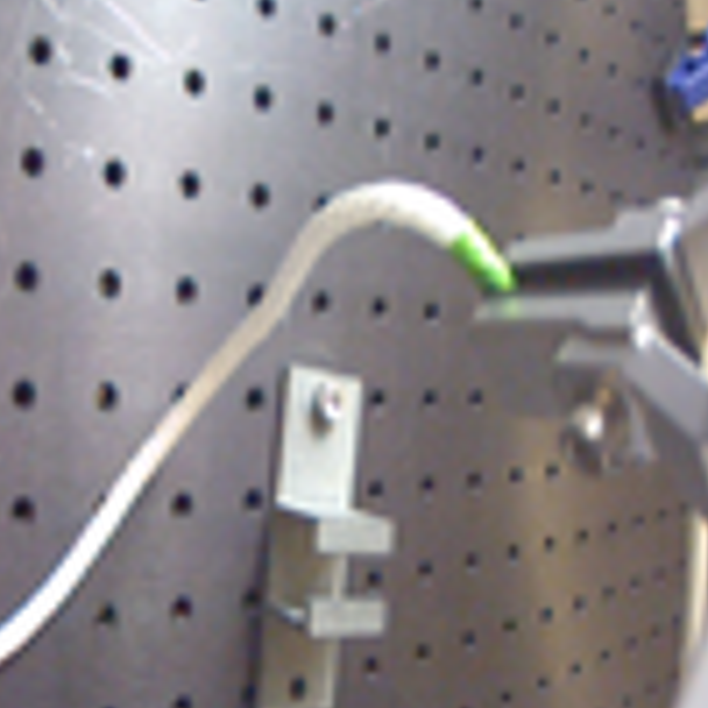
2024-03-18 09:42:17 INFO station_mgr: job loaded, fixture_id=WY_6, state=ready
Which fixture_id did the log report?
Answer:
WY_6
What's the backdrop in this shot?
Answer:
a dark metal panel
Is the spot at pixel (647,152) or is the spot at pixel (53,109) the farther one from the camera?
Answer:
The spot at pixel (647,152)
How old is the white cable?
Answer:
The photo doesn't show the cable's age, so I can't tell.
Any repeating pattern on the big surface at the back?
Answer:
rows of small round holes
